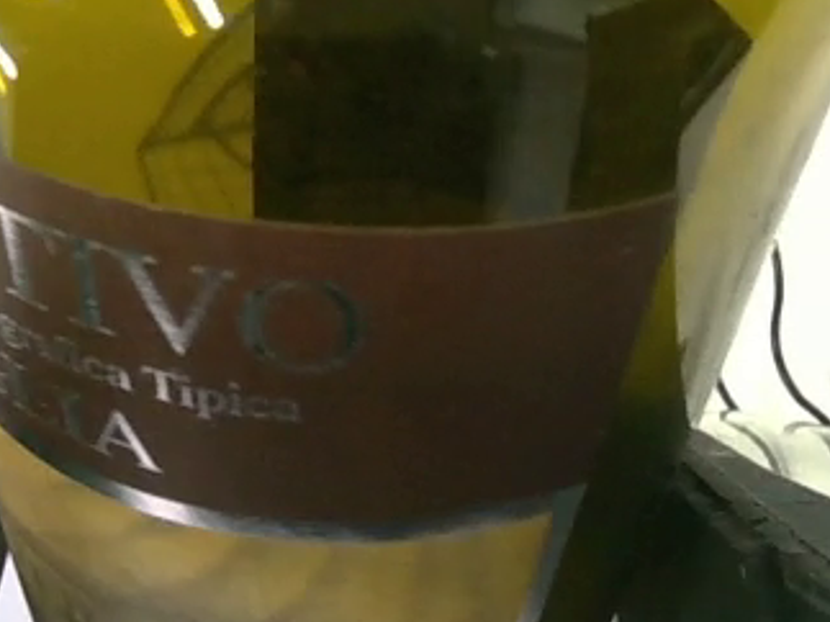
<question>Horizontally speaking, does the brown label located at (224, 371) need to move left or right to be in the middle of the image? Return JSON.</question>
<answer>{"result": "right"}</answer>
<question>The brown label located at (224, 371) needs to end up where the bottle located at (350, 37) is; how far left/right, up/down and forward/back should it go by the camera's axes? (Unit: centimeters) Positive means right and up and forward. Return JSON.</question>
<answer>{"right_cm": 0.8, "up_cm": 2.0, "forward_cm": -1.1}</answer>
